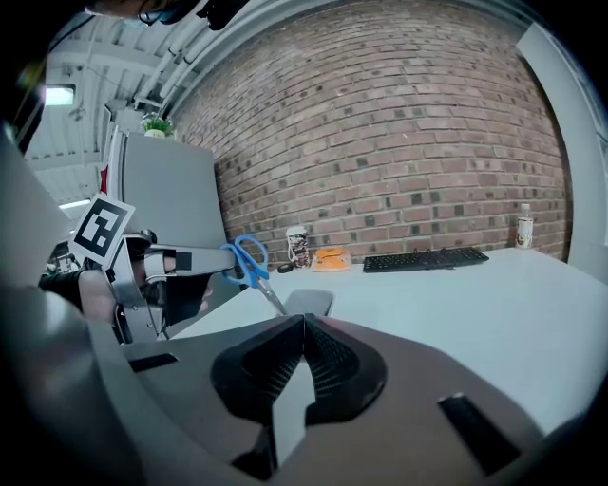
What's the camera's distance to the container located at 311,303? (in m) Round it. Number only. 0.25
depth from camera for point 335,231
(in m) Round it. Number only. 0.59
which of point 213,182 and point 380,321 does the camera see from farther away point 213,182
